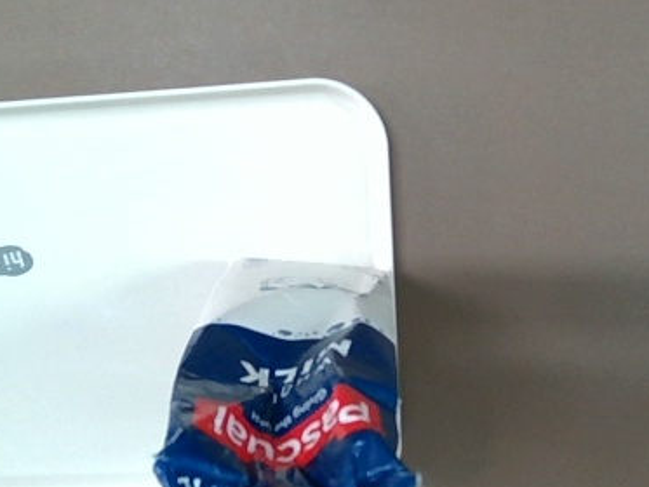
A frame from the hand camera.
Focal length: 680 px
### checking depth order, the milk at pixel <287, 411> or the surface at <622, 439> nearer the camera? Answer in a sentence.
Between the milk at pixel <287, 411> and the surface at <622, 439>, the lens is nearest to the milk at pixel <287, 411>.

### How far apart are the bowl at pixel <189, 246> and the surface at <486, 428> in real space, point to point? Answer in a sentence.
I can't spot any bowl.

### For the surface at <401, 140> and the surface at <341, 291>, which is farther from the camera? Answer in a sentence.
As for the surface at <401, 140> and the surface at <341, 291>, the farther away is the surface at <401, 140>.

